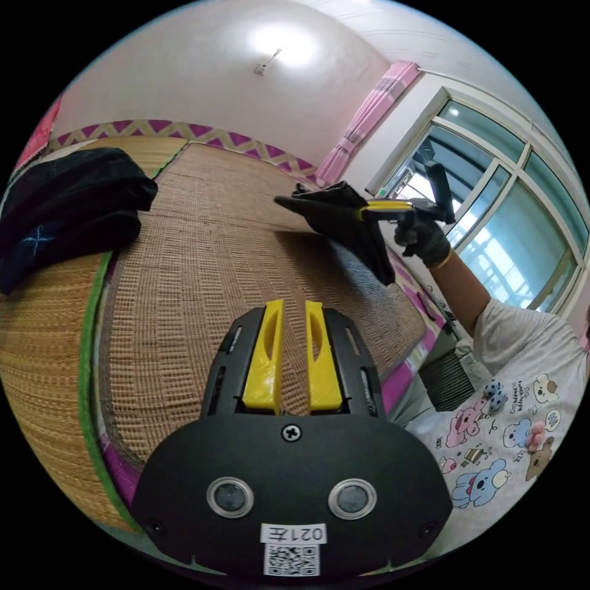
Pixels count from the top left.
distance the surface at (280, 151) and the surface at (174, 310)
Give it in millimetres.
Answer:
2508
Estimate how far the surface at (327, 276) lies from the surface at (385, 324) in the physical scene. Give it in millimetres.
Answer:
259
The surface at (385, 324) — depth in millimetres?
Answer:
547
Out of the surface at (280, 151) and the surface at (174, 310), which one is the farther away?
Answer:
surface at (280, 151)
